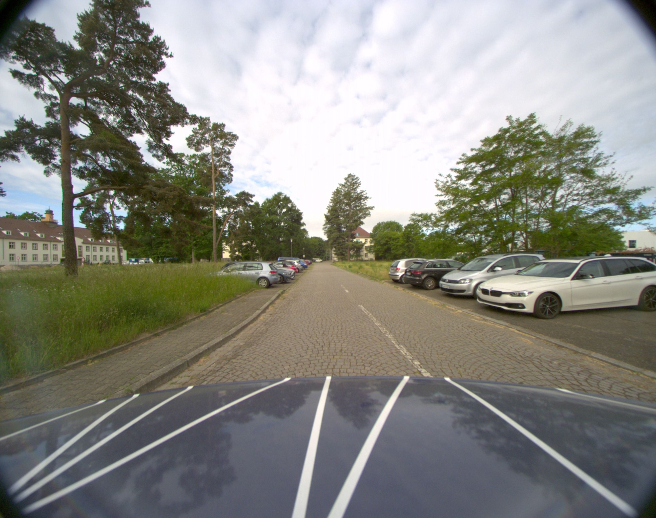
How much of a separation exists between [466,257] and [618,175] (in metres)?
10.2

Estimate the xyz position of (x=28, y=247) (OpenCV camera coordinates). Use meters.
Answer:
(-99.09, -4.48, 75.93)

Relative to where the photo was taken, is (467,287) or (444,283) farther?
(444,283)

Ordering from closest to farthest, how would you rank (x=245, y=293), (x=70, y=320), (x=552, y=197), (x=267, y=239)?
(x=70, y=320), (x=245, y=293), (x=552, y=197), (x=267, y=239)

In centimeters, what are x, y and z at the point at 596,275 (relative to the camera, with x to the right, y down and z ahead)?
(697, 36, 601)

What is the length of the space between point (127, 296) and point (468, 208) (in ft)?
56.2

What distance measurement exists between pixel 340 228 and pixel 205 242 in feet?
137

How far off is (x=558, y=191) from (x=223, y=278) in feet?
67.7

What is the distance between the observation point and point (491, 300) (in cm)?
631

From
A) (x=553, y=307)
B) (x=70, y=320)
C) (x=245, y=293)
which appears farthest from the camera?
(x=245, y=293)

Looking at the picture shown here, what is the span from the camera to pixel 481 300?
6.68m

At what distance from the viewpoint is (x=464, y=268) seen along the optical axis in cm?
960

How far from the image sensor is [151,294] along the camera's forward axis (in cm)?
555

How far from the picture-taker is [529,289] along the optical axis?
5.80m

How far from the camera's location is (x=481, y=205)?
53.2ft

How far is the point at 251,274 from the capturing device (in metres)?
12.2

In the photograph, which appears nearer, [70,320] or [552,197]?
[70,320]

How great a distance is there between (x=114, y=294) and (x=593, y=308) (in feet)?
36.4

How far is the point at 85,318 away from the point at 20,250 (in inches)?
4635

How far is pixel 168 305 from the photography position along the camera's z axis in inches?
227

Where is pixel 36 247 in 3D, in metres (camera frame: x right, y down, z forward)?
(-99.04, -4.55, 77.85)

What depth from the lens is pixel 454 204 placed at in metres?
14.8

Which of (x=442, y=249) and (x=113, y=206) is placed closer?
(x=442, y=249)
